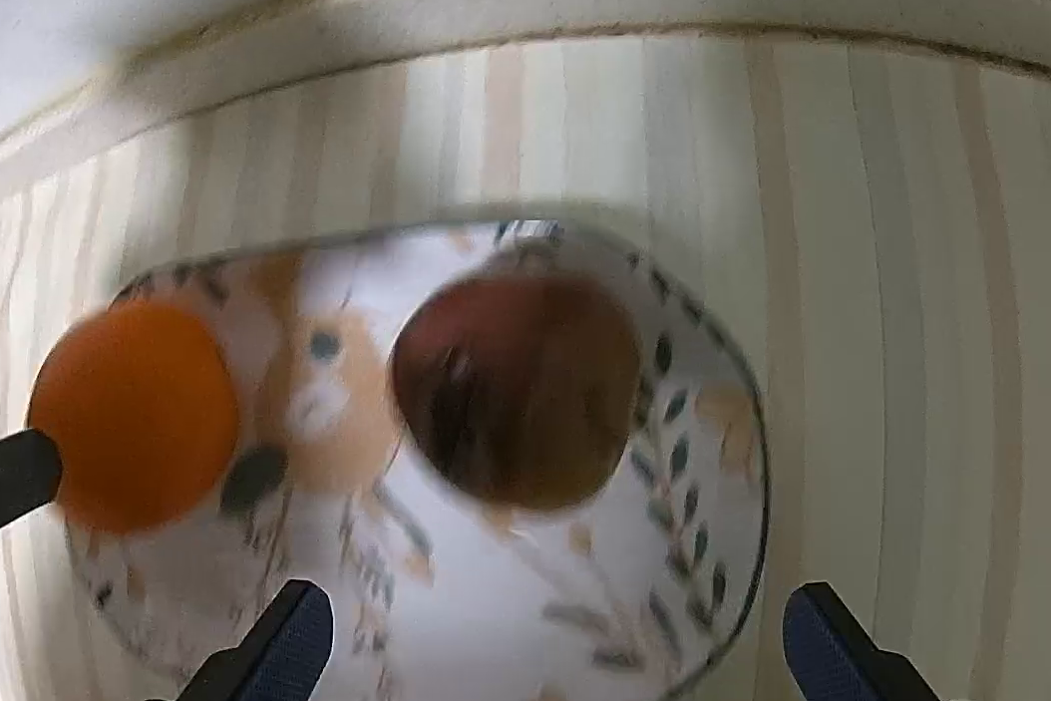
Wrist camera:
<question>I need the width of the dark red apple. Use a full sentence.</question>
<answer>Side to side, the width of the dark red apple is about 5.9 centimetres.</answer>
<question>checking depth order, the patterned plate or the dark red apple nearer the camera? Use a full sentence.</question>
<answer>The patterned plate and the dark red apple differ in depth, and the closer of them is the dark red apple.</answer>
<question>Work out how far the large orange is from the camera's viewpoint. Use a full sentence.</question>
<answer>In this image, the depth of the large orange is roughly 15.1 centimetres.</answer>
